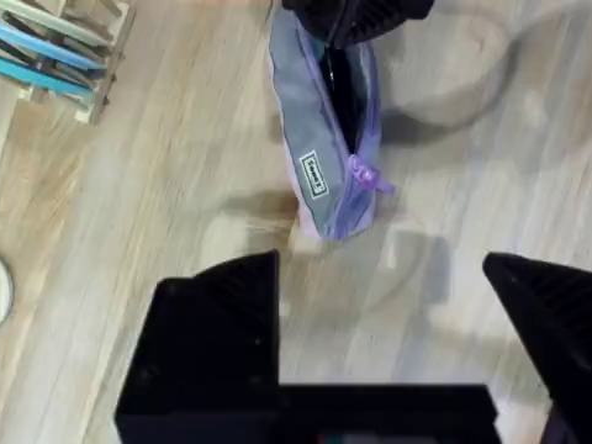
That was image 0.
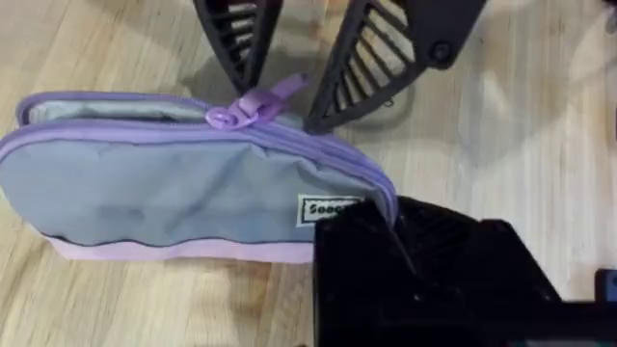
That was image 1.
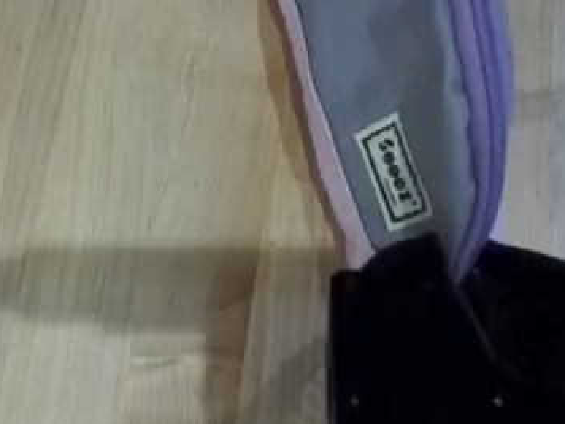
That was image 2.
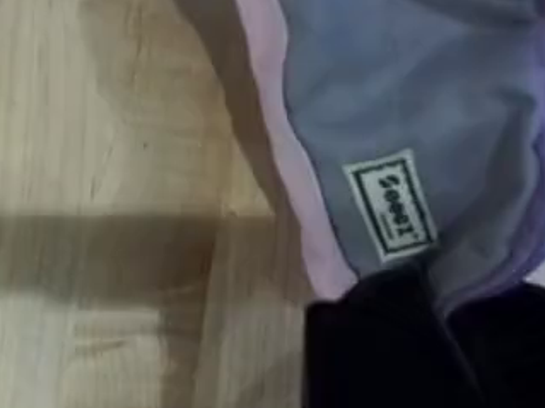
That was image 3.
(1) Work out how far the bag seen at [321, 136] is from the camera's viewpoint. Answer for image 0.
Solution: 36.9 cm
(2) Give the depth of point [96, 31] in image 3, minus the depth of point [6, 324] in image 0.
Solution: -22.3 cm
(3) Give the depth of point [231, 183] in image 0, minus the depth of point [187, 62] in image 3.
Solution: 20.9 cm
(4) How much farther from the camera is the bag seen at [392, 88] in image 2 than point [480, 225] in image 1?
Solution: 3.2 cm
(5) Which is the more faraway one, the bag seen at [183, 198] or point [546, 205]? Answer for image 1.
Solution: point [546, 205]
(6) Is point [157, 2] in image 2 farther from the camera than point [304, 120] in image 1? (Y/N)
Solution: Y
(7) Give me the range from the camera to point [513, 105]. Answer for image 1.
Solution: 33.2 cm
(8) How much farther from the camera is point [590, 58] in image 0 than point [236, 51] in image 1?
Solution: 27.9 cm
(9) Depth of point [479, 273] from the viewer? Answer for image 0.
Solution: 44.1 cm
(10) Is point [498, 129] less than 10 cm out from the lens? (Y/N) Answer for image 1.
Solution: N
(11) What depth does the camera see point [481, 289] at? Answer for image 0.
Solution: 44.1 cm
